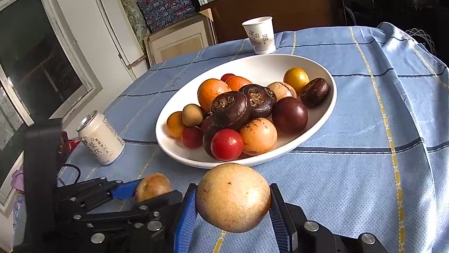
object width the dark maroon fruit at 289,113 (cm):
3.9
the red tomato at 226,143-the orange fruit at 210,88 closer to camera:
red tomato
the dark maroon fruit at 289,113 observed depth (cm):
19.8
